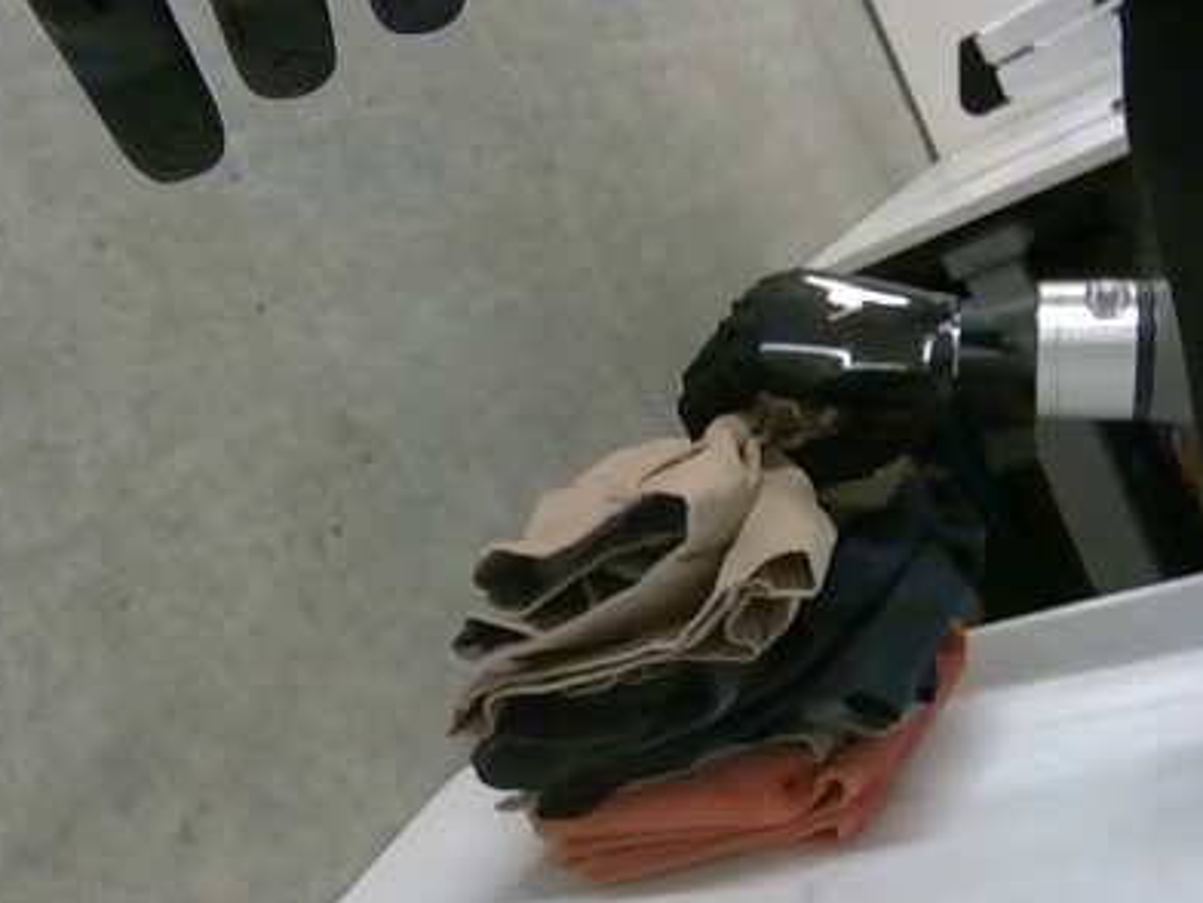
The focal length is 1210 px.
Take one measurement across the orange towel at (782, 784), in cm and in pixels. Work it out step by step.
True size ≈ 20.5 cm
Edge pixels: (584, 875), (933, 717)
Apparent size = √((933 - 584)² + (875 - 717)²) = 383 px
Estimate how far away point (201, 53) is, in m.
0.941
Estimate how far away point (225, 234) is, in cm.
91.3
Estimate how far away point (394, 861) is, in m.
0.828
